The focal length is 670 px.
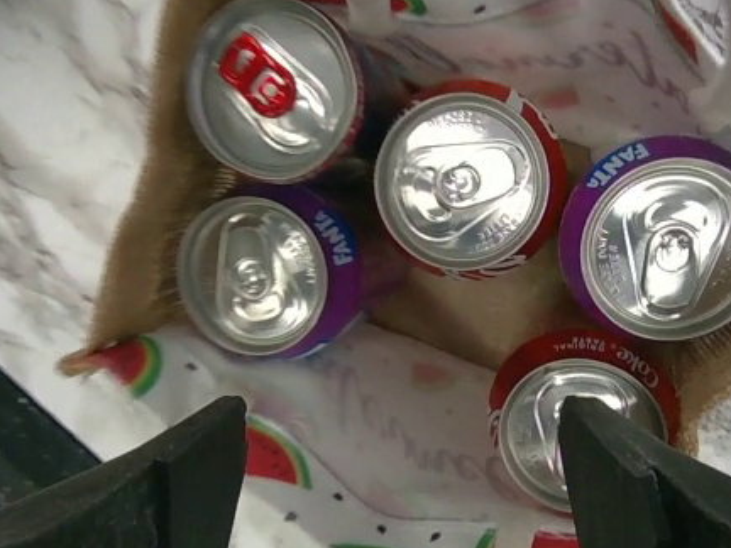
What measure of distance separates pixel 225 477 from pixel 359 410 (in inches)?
5.12

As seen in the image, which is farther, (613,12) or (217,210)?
(217,210)

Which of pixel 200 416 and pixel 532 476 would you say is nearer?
pixel 200 416

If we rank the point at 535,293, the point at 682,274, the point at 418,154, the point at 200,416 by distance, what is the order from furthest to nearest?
the point at 535,293
the point at 418,154
the point at 682,274
the point at 200,416

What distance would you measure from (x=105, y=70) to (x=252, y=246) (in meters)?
0.190

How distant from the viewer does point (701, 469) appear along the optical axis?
0.093 meters

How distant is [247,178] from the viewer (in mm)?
232

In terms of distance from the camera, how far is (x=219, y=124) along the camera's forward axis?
205 millimetres

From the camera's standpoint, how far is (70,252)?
1.261ft

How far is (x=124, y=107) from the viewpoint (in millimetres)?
362

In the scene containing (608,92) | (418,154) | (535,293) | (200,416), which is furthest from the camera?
(535,293)

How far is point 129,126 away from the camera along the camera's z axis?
363mm

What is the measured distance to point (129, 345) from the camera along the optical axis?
0.217 meters

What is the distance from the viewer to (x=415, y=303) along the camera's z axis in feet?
1.094

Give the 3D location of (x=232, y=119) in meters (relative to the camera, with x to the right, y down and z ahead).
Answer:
(-0.038, -0.045, 0.203)

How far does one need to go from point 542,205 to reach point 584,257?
2.1 cm

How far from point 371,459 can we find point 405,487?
0.016 meters

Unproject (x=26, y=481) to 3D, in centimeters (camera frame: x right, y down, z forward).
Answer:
(-20.5, 12.6, 41.5)

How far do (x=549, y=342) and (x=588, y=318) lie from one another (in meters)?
0.018

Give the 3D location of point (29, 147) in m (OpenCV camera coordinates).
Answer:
(-0.179, -0.067, 0.381)

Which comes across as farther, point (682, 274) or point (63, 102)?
point (63, 102)

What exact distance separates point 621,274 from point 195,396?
14.0cm

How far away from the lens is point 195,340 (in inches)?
9.31
